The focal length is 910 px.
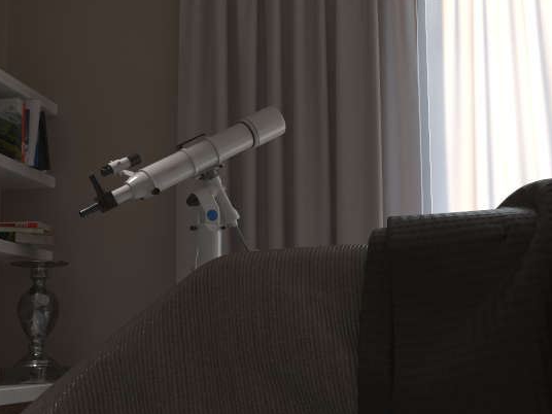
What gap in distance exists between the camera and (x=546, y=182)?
0.69m

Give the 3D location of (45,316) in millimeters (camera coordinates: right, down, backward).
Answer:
(-885, 433, -3851)

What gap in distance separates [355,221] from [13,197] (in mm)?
1522

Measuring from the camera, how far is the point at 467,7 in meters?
3.95

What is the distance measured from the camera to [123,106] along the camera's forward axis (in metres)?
4.25

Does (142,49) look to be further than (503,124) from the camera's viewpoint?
Yes

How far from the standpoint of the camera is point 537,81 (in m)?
3.94

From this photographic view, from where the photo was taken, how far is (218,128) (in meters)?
3.99

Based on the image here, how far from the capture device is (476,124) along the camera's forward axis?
12.9 feet

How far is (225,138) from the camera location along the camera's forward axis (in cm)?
339

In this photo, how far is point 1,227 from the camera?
12.7ft

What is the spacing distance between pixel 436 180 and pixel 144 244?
129cm

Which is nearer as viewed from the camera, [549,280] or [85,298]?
[549,280]

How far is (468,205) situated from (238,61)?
1.18 metres

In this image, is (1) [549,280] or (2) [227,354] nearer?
(1) [549,280]

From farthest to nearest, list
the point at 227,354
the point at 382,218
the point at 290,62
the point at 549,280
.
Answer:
the point at 290,62
the point at 382,218
the point at 227,354
the point at 549,280

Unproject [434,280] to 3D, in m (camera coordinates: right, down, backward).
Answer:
(0.11, 0.05, -0.65)

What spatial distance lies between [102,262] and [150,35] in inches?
40.7

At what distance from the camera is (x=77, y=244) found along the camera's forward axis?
165 inches

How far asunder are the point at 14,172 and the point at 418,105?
5.42 feet

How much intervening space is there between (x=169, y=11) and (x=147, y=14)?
10 cm

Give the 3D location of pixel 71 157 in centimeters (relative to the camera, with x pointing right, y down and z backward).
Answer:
(-87, -22, -425)

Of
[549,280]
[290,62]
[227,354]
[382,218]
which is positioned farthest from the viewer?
[290,62]
